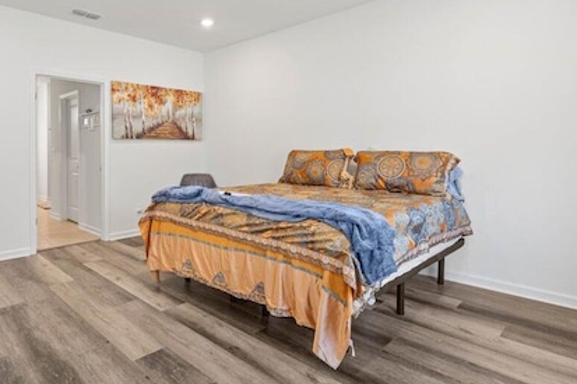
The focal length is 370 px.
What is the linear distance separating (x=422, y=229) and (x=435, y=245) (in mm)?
312

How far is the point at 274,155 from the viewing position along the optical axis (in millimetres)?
4745

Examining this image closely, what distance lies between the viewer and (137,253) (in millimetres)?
3915

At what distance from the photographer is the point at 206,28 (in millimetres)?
4310

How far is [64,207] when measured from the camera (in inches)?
217

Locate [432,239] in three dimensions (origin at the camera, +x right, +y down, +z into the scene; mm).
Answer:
(979, 315, 2875)

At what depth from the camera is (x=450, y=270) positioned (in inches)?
145

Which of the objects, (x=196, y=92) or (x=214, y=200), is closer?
(x=214, y=200)

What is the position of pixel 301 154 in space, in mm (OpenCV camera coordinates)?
(103, -426, 4066)

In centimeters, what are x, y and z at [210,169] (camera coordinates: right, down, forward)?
(-124, -36, 556)

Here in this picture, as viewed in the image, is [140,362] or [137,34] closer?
[140,362]

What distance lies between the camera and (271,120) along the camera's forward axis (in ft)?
15.6

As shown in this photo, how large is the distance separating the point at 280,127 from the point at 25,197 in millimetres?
3038

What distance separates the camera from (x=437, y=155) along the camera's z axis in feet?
11.0

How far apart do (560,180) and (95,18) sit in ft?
15.1

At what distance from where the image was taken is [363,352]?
2312 mm

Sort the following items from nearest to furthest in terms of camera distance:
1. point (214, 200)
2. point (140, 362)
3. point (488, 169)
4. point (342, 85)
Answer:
point (140, 362), point (214, 200), point (488, 169), point (342, 85)

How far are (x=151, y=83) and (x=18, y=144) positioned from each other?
1889 mm

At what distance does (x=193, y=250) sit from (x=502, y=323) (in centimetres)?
214

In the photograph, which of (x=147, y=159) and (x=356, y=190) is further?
(x=147, y=159)

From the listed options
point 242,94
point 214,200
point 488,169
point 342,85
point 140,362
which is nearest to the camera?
point 140,362

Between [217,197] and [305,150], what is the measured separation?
6.56 feet

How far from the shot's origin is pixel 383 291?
235 centimetres
